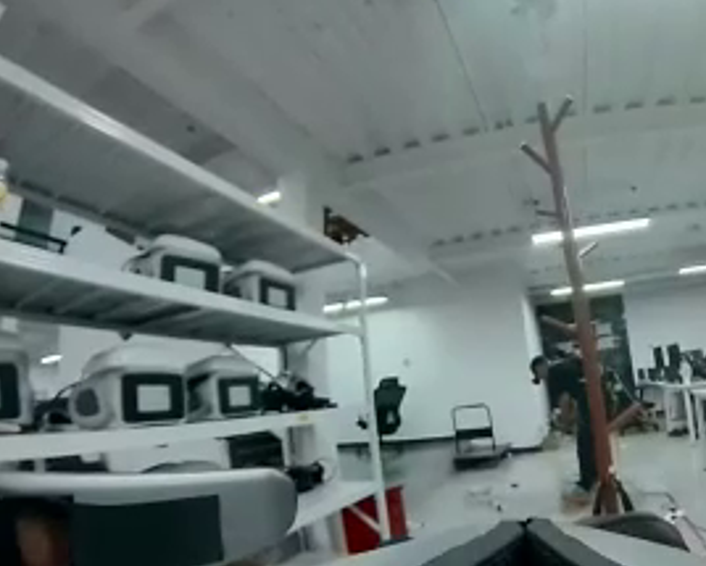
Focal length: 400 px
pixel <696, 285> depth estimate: 3.73 metres
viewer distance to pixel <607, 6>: 1.51 metres
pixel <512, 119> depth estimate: 2.52 metres
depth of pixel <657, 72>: 1.80 metres
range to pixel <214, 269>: 1.58 metres
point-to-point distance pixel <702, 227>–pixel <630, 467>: 3.05 metres
